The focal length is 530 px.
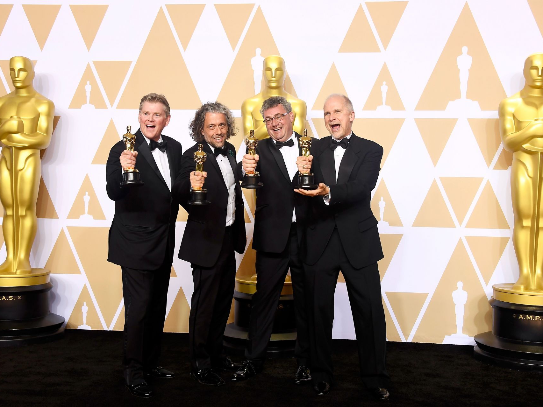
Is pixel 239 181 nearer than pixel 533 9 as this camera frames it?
Yes

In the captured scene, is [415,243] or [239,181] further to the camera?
[415,243]

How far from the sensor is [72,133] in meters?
5.02

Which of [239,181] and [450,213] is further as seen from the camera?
[450,213]

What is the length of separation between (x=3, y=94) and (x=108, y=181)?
9.02ft

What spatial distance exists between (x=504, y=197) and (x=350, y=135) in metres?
2.06

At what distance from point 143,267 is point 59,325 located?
189 cm

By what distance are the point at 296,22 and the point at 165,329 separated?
121 inches

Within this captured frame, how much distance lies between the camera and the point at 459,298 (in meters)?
4.62

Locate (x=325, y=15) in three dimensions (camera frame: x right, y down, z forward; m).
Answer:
(0.49, -1.71, 4.78)

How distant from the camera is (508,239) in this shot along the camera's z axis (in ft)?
14.9

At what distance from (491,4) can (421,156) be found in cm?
144

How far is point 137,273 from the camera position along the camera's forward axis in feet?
10.1

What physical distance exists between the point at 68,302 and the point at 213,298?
2.37 meters

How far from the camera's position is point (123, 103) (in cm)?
497

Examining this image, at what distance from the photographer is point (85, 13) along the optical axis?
16.5 ft

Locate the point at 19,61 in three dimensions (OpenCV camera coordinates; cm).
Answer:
(-216, -122, 455)

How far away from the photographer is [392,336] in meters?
4.68

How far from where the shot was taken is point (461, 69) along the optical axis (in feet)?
15.1

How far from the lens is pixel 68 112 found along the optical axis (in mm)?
5031

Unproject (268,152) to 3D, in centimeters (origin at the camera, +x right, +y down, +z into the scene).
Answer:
(-2, -32, 335)
